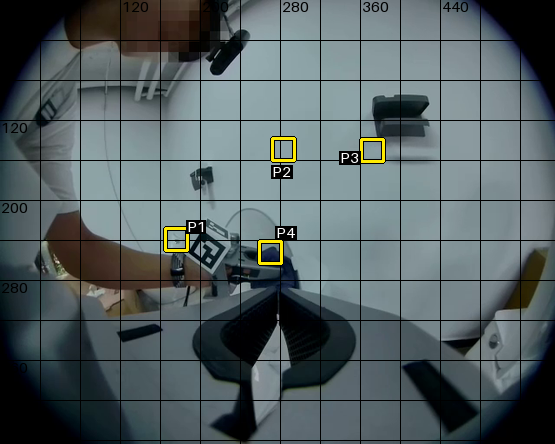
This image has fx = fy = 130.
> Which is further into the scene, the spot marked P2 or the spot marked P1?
The spot marked P1.
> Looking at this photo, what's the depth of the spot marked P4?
277mm.
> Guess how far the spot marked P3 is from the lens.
348mm.
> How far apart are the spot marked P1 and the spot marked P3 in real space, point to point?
1474mm.
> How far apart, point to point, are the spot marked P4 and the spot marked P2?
459mm.
